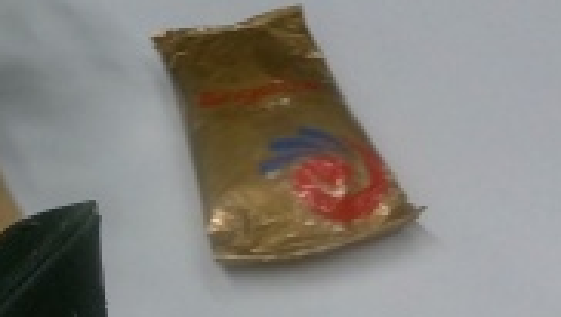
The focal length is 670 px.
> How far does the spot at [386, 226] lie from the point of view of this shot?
~11.6 in.
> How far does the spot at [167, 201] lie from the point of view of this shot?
~12.8 in.
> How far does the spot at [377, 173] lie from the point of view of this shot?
~12.2 in.
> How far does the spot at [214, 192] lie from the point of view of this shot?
~11.9 in.
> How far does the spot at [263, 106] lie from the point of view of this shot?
~13.5 in.
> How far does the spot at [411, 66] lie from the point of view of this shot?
~16.8 in.
